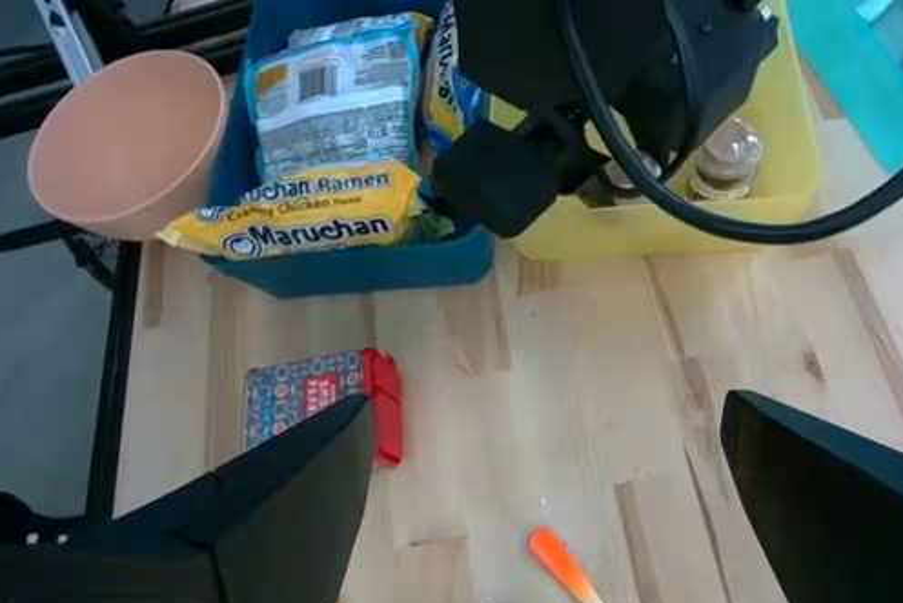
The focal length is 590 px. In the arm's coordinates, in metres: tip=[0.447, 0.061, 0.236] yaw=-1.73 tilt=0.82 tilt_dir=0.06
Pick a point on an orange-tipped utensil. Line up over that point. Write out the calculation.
Orange-tipped utensil: at (548, 547)
Where the gripper would land: (628, 540)
Offset right in the picture ≈ -0.044 m
Offset up in the picture ≈ -0.003 m
Picture right, in the arm's axes = (cos(yaw), sin(yaw)) = (cos(-1.73), sin(-1.73)) = (-0.159, -0.987)
Picture up, in the arm's axes = (-sin(yaw), cos(yaw)) = (0.987, -0.159)
Move = offset right × picture right + offset up × picture up = -0.044 × (-0.159, -0.987) + (-0.003) × (0.987, -0.159) = (0.004, 0.044) m
Target = tip + move = (0.447, 0.061) + (0.004, 0.044) = (0.451, 0.105) m
Length of the move = √(0.004² + 0.044²) = 0.044 m
Lined up already (within 0.02 m)? 0.044 ≥ 0.02, so no
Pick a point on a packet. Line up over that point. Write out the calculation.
Packet: at (334, 88)
Where the gripper would land: (628, 540)
Offset right in the picture ≈ -0.165 m
Offset up in the picture ≈ 0.274 m
Picture right, in the arm's axes = (cos(yaw), sin(yaw)) = (cos(-1.73), sin(-1.73)) = (-0.159, -0.987)
Picture up, in the arm's axes = (-sin(yaw), cos(yaw)) = (0.987, -0.159)
Move = offset right × picture right + offset up × picture up = -0.165 × (-0.159, -0.987) + 0.274 × (0.987, -0.159) = (0.297, 0.119) m
Target = tip + move = (0.447, 0.061) + (0.297, 0.119) = (0.744, 0.180) m
Length of the move = √(0.297² + 0.119²) = 0.320 m
Lined up already (within 0.02 m)? 0.320 ≥ 0.02, so no
